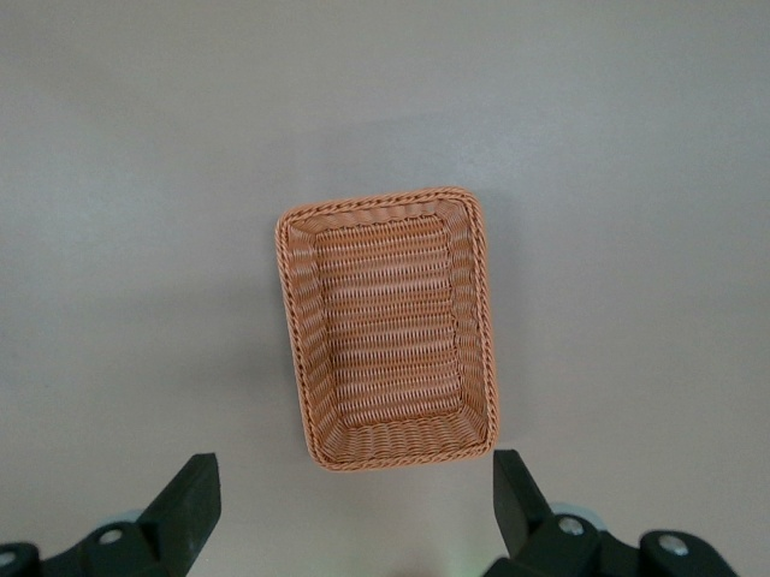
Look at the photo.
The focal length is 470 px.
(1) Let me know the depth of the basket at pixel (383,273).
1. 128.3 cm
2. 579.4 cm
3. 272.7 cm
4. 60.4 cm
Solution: 4
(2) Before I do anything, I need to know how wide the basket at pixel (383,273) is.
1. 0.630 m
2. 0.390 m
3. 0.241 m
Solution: 3
